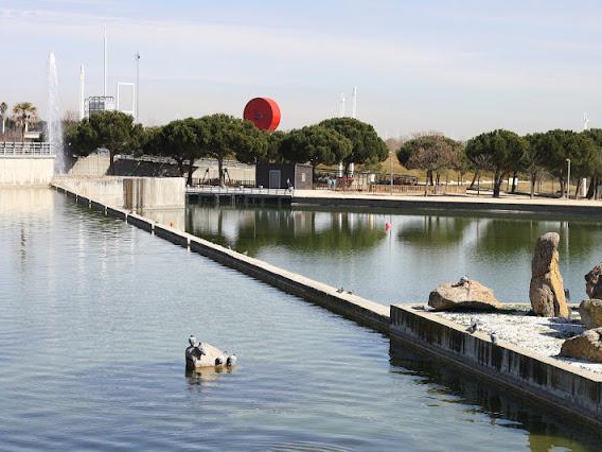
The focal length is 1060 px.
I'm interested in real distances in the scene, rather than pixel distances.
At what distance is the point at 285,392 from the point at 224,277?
63.5ft

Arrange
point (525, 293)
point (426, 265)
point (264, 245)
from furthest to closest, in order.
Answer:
point (264, 245) → point (426, 265) → point (525, 293)

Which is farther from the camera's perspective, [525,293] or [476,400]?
[525,293]

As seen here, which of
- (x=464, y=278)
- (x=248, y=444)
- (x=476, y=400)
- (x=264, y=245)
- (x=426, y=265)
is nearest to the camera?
(x=248, y=444)

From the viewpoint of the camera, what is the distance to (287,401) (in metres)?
21.3

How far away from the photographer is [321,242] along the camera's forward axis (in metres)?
65.2

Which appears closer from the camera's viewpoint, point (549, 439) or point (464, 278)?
point (549, 439)

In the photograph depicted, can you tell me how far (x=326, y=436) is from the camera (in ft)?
62.3

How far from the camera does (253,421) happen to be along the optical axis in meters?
19.8

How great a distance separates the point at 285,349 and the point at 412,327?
3.32m

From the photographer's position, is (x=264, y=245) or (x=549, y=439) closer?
(x=549, y=439)

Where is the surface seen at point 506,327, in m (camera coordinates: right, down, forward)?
(4.86, 2.40, 25.20)

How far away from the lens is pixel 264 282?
1563 inches

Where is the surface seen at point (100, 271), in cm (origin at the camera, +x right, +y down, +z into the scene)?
(-779, 175, 4134)

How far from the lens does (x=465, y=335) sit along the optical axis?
24236 mm

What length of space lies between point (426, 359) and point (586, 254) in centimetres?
3672

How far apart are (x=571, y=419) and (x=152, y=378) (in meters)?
8.84

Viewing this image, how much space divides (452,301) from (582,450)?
28.8ft

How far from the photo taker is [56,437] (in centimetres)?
1852

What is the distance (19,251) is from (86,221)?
1691 centimetres

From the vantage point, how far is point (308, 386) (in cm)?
2269

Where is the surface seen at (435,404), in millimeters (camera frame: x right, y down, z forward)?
(2783, 3708, 22072)

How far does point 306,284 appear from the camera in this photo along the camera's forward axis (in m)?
36.0
